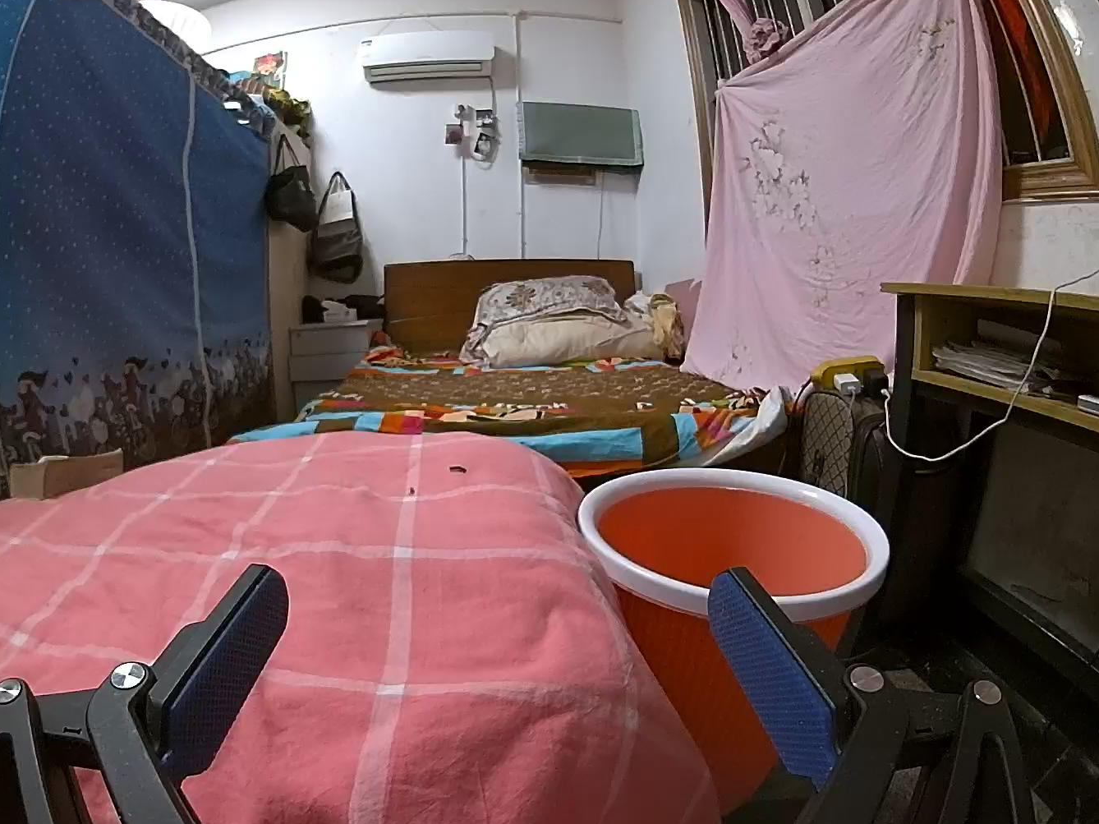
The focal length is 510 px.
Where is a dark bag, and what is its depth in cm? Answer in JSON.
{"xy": [338, 238], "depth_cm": 266.5}
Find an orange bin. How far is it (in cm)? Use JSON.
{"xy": [662, 531], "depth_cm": 49.8}
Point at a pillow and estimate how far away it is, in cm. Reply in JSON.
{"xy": [539, 297], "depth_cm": 241.1}
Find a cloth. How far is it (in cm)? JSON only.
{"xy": [858, 149], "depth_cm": 95.1}
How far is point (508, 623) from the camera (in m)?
0.218
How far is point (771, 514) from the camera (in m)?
0.466
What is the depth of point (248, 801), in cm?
10.6
